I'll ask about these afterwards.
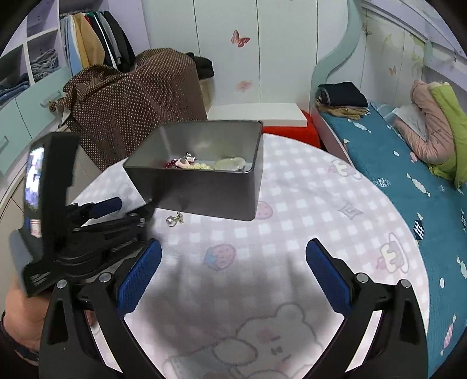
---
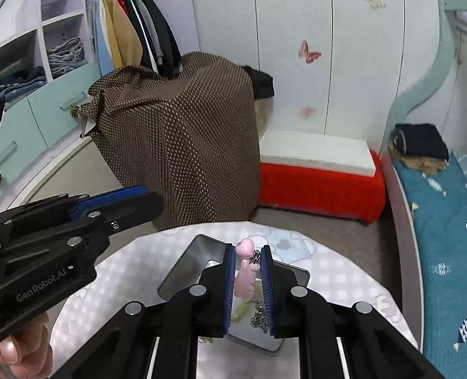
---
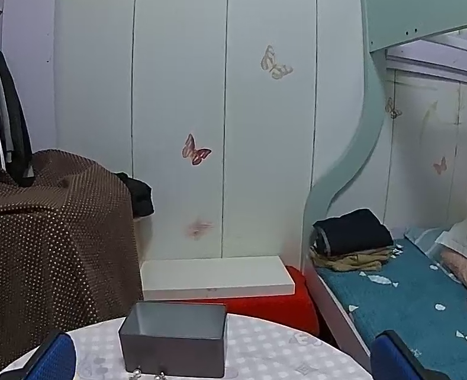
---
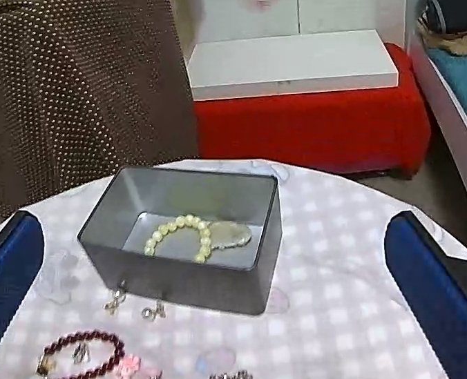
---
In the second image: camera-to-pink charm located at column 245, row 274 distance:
117 millimetres
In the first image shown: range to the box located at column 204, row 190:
165 millimetres
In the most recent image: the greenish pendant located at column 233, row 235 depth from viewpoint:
382 millimetres
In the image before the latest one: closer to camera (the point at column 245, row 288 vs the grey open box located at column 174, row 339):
the grey open box located at column 174, row 339
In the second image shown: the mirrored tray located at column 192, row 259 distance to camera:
253 millimetres
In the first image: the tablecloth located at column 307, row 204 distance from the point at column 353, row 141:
786 millimetres
